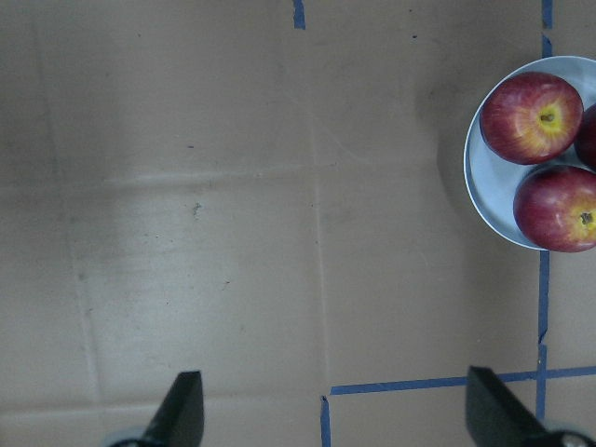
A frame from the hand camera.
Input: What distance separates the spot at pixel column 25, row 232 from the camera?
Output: 0.438 metres.
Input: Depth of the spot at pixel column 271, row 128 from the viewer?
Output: 0.425 metres.
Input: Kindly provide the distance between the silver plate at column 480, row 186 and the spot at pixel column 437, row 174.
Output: 0.043 metres.
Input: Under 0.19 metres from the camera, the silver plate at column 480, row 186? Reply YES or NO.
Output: NO.
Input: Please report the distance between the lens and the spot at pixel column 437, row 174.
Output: 0.434 metres.
